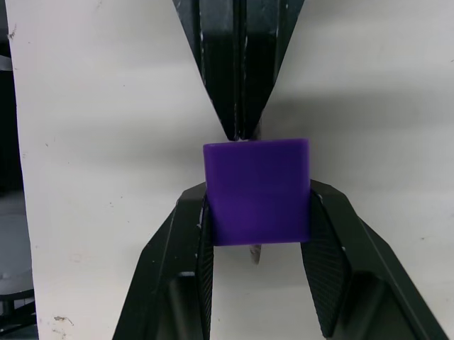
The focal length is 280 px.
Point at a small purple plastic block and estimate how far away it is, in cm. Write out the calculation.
Pixel: (257, 180)
Endpoints: (255, 141), (260, 243)
Apparent size = sqrt((260 - 255)^2 + (243 - 141)^2) = 102 px
Real size ≈ 2.9 cm
Distance from the camera = focal length * real size / apparent size = 280 * 2.9 / 102 = 8.0 cm
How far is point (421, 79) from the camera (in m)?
0.098
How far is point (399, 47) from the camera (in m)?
0.098
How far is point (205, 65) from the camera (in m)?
0.070
